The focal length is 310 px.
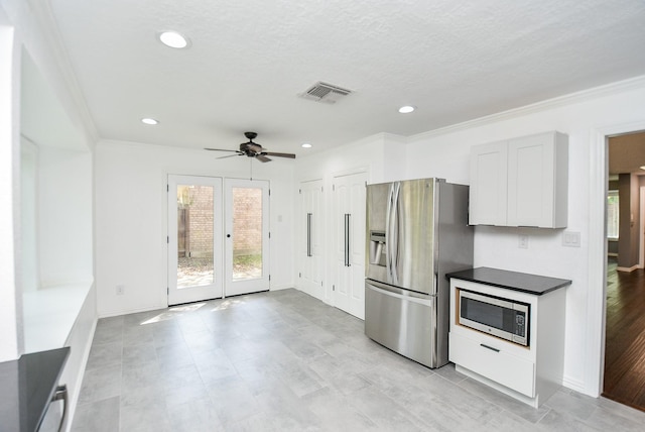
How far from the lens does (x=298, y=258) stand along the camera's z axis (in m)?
5.92

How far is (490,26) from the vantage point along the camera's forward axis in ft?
5.57

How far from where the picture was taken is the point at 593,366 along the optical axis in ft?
8.37

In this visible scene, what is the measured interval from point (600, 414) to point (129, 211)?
5.62 metres

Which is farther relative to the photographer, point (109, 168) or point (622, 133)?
point (109, 168)

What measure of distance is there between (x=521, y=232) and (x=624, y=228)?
7369 mm

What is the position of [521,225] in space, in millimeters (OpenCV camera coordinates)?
(1778, 86, 2758)

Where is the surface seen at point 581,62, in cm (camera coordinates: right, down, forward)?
(174, -104, 208)

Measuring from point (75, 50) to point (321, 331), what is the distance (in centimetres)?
352

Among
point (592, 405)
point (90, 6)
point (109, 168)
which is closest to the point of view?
point (90, 6)

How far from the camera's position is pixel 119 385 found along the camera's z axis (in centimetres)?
269

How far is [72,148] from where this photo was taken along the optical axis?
3463mm

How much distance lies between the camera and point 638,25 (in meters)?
1.68

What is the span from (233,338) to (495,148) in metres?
3.48

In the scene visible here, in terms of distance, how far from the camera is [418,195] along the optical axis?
3.08 metres

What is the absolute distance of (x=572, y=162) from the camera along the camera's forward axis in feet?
8.84

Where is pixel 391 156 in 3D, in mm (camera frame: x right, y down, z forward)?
(908, -776, 4062)

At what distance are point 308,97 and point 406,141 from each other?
6.36 ft

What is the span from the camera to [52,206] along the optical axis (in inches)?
135

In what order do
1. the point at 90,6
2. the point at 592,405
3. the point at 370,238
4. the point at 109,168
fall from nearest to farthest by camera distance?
the point at 90,6
the point at 592,405
the point at 370,238
the point at 109,168

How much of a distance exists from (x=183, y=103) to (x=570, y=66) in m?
3.12

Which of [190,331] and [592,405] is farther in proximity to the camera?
[190,331]

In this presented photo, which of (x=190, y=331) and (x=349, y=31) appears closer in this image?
(x=349, y=31)
